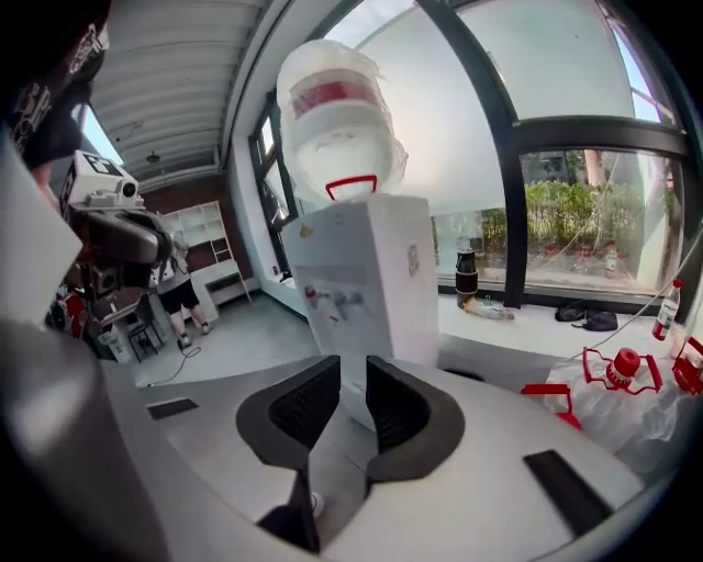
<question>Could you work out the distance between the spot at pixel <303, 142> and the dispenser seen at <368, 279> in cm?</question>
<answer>32.4 cm</answer>
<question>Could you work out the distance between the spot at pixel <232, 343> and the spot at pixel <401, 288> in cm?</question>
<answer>192.9 cm</answer>
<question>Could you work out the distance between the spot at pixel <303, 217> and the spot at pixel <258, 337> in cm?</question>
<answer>164.3 cm</answer>
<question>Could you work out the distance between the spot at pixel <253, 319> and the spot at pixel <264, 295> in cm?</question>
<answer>95.9 cm</answer>
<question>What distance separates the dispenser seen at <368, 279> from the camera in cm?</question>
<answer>27.1 cm</answer>
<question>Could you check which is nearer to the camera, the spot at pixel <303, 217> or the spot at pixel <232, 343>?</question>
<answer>the spot at pixel <303, 217></answer>
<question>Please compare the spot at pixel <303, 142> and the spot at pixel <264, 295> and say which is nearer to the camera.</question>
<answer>the spot at pixel <303, 142></answer>
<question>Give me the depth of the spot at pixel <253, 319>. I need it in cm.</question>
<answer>193.4 cm</answer>
